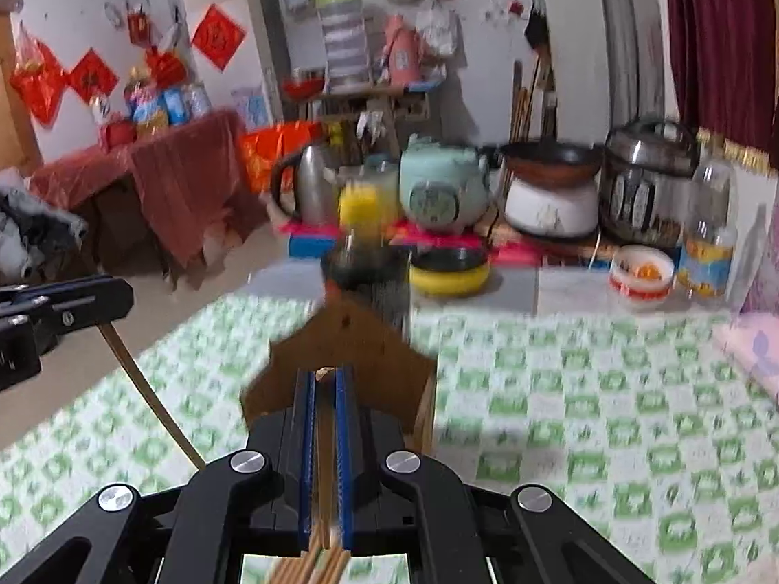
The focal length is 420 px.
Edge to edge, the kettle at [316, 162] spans 7.0 inches.
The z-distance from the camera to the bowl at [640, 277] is 22.5 inches.
